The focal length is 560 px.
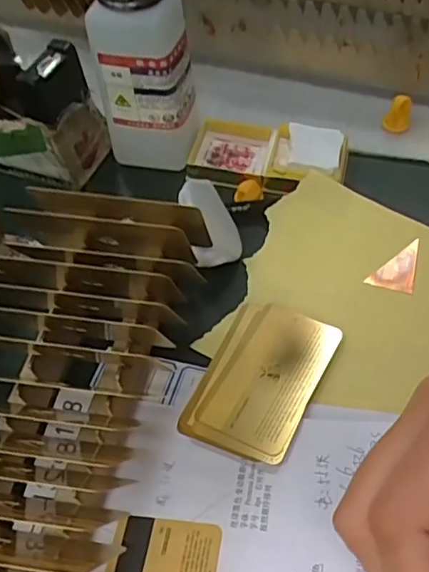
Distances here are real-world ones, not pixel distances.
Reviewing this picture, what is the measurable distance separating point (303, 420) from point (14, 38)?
441mm

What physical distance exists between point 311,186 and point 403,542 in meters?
0.28

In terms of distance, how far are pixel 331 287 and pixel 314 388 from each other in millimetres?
73

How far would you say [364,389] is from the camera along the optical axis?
29.5cm

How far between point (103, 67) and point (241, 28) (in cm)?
12.4

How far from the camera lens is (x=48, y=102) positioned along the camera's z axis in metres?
0.37

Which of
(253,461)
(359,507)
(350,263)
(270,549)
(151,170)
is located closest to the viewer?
(359,507)

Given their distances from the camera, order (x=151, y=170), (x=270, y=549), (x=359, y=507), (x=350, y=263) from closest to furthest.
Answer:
(x=359, y=507) < (x=270, y=549) < (x=350, y=263) < (x=151, y=170)

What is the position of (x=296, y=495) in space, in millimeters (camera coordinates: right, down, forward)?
(39, 102, 261)

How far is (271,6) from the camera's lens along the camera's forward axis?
0.47 metres

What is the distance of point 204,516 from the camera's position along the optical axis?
258mm

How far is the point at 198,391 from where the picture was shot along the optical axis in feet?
0.98

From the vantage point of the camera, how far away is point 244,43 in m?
0.45

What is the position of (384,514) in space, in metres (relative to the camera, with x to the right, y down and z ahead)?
(0.045, 0.061, 0.140)

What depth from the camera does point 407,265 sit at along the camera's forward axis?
0.35m

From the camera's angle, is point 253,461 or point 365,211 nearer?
point 253,461

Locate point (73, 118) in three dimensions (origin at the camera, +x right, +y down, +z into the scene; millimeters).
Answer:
(-90, -107, 396)

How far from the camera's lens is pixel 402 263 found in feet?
1.14

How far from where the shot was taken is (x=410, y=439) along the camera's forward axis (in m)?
0.15

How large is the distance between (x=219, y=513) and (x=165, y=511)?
0.03 metres

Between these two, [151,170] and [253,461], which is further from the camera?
[151,170]

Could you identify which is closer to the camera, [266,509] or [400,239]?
[266,509]

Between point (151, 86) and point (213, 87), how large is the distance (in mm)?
113
